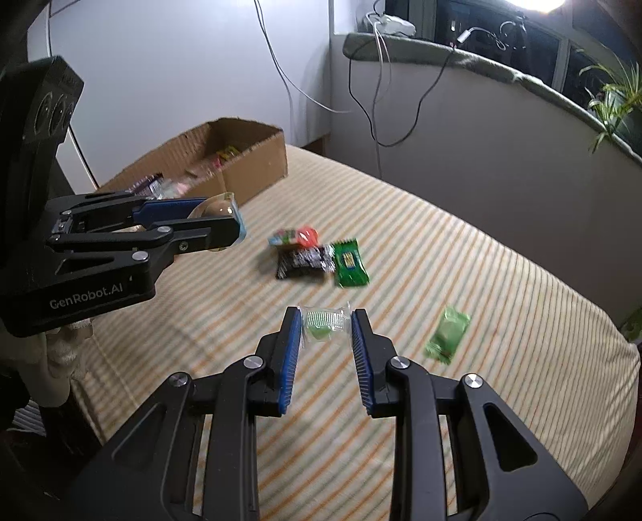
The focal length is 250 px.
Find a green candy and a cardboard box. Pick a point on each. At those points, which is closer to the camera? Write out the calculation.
Green candy: pixel (351, 273), depth ≈ 20.8 cm
Cardboard box: pixel (259, 165), depth ≈ 26.4 cm
Comparison: 20.8 < 26.4
Closer: green candy
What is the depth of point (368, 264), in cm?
22.1
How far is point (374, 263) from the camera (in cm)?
22.2
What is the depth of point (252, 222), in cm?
26.0
